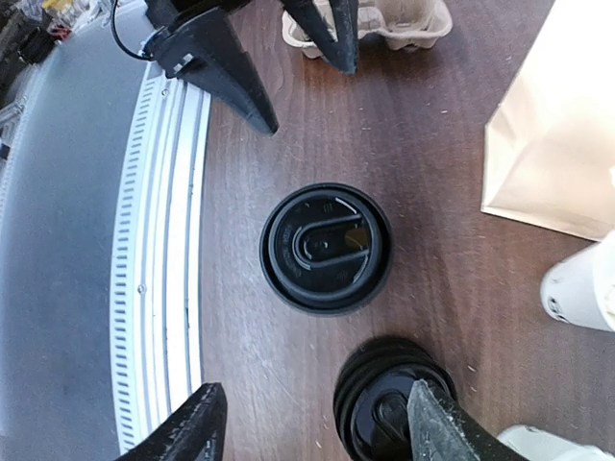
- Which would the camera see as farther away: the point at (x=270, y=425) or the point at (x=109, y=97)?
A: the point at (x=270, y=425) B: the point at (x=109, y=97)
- B
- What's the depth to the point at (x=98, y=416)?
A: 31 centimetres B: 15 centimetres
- A
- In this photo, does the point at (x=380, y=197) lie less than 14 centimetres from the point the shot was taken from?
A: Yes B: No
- B
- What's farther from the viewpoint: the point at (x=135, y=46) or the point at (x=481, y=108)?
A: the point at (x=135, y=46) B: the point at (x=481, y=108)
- A
